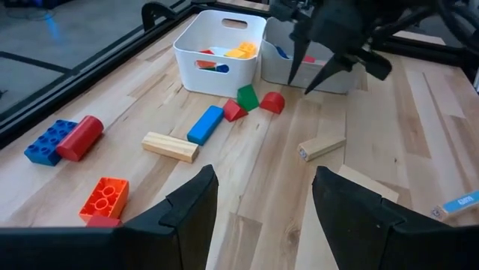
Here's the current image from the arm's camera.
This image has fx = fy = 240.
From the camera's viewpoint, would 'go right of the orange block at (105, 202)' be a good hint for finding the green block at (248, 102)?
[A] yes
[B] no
[A]
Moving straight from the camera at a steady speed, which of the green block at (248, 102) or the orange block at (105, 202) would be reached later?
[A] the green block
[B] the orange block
[A]
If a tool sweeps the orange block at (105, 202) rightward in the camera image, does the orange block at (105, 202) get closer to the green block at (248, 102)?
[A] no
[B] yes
[B]
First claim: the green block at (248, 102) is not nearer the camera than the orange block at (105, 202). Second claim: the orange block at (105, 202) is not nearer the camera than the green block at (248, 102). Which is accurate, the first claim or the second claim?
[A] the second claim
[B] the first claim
[B]
